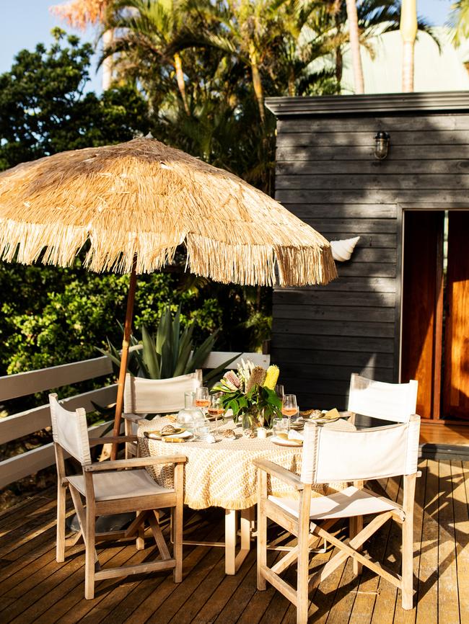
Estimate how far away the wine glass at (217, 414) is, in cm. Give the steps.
Edges: (210, 396), (218, 428)
Physical size ≈ 19.5 cm
Size in the image = √((218 - 210)² + (428 - 396)²) = 33 px
Focal length ≈ 670 px
Distance from the camera = focal length · physical size / size in the image = 670 · 19.5 / 33 = 395.9 cm
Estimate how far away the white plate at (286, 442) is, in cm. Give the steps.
Edges: (271, 441), (302, 444)
Physical size ≈ 16.7 cm
Size in the image = √((302 - 271)² + (444 - 441)²) = 31 px
Distance from the camera = focal length · physical size / size in the image = 670 · 16.7 / 31 = 360.9 cm
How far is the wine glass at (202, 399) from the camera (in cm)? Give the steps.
Edges: (204, 386), (204, 415)
Physical size ≈ 16.7 cm
Size in the image = 415 - 386 = 29 px
Distance from the camera = focal length · physical size / size in the image = 670 · 16.7 / 29 = 385.8 cm
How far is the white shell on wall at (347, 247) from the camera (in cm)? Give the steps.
Edges: (330, 243), (360, 237)
Physical size ≈ 29.1 cm
Size in the image = √((360 - 330)² + (243 - 237)²) = 31 px
Distance from the camera = focal length · physical size / size in the image = 670 · 29.1 / 31 = 628.9 cm
